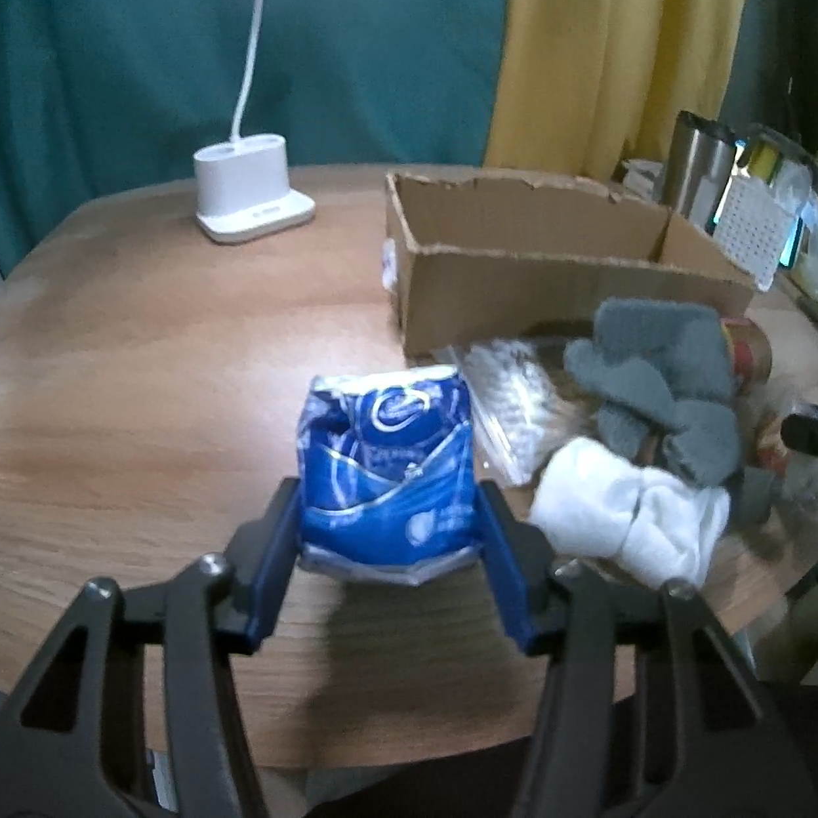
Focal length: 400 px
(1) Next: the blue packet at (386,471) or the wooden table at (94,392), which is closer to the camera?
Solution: the blue packet
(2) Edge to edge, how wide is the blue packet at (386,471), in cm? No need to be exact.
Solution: Roughly 5 cm.
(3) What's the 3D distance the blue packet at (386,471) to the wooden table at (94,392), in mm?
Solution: 192 mm or so.
